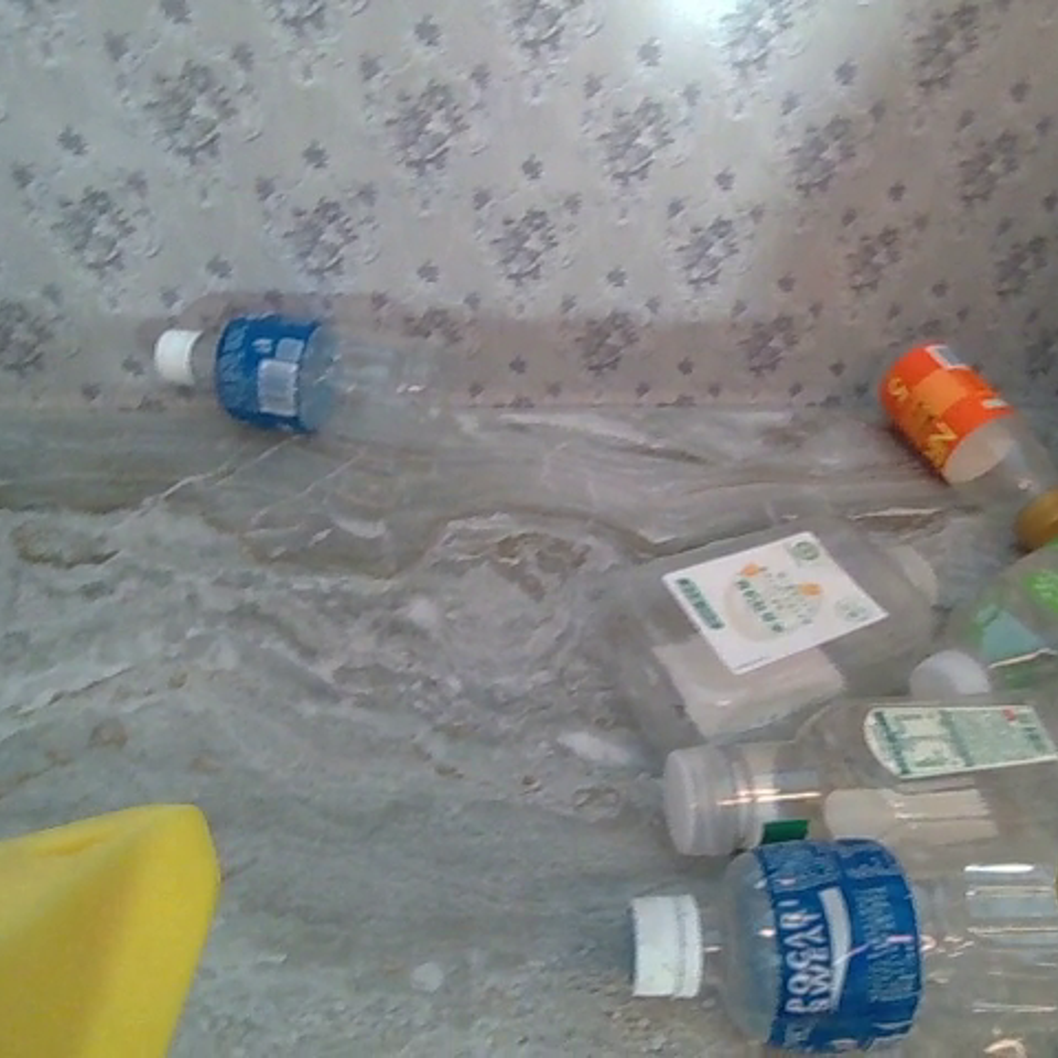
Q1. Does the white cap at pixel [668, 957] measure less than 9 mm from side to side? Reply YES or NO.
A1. NO

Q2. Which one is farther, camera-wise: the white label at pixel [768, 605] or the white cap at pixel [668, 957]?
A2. Looks like the white label.

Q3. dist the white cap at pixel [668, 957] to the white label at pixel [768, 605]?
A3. About 161 mm, straight-line.

